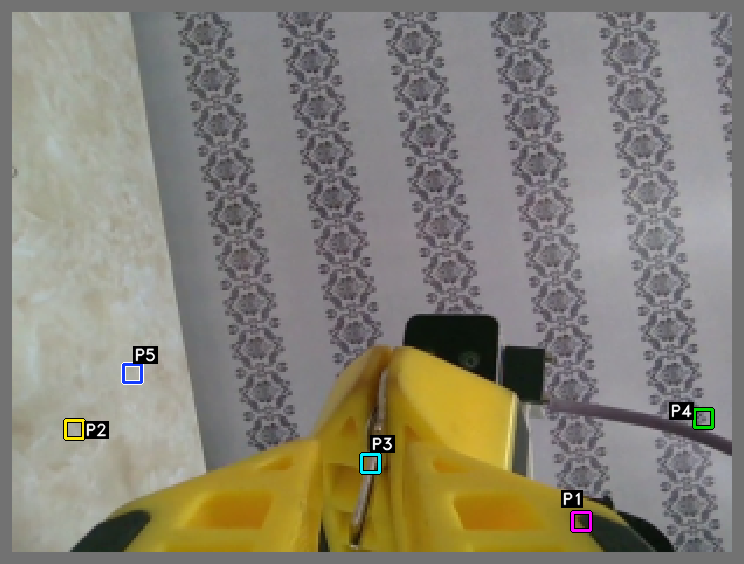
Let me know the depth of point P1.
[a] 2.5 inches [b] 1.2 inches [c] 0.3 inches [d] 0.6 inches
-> a
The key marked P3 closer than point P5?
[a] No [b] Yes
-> b
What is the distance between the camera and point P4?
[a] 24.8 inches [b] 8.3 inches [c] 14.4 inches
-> a
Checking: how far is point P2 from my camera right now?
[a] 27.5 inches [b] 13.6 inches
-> b
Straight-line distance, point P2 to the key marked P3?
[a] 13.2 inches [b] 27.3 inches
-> a
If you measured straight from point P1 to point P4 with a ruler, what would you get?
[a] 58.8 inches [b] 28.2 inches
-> b
